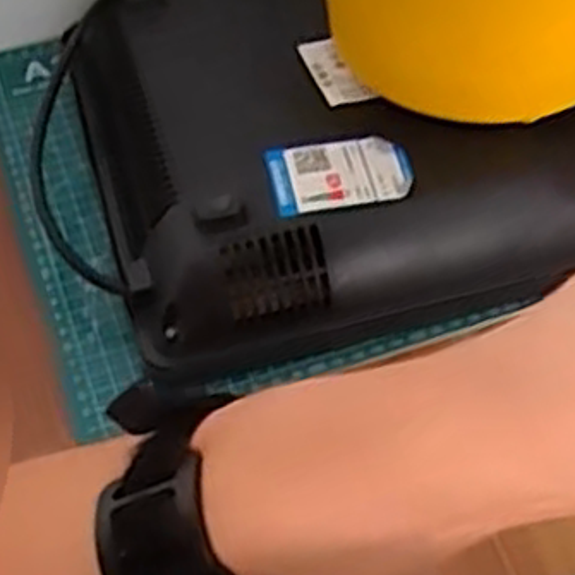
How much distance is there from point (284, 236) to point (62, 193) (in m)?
0.170

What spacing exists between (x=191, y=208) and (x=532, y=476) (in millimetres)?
311

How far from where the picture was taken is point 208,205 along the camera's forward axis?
0.508 m

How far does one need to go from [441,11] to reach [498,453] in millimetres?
294

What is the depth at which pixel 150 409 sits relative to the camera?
312mm

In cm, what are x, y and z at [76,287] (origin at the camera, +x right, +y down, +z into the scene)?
(-10.8, 0.0, 56.6)

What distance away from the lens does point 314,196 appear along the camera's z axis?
20.56 inches

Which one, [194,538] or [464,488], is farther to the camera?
[194,538]

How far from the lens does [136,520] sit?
30.3 cm

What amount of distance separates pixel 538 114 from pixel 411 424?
1.072ft

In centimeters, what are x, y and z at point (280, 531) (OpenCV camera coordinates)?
(-0.2, 6.1, 28.4)

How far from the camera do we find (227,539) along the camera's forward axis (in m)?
0.289

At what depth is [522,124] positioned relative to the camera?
1.804 feet

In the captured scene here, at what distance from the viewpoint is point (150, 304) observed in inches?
20.42

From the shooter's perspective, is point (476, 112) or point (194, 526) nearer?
point (194, 526)

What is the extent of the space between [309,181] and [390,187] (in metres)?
0.039

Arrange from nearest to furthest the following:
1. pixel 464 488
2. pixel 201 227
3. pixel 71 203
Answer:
pixel 464 488, pixel 201 227, pixel 71 203

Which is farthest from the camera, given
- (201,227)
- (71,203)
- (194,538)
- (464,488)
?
(71,203)

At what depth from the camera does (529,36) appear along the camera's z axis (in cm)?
49.2

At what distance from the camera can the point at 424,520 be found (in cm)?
26.8

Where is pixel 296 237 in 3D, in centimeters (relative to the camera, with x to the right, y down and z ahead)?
(0.4, -2.3, 51.4)

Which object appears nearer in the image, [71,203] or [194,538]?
[194,538]

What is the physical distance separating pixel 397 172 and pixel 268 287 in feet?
0.277
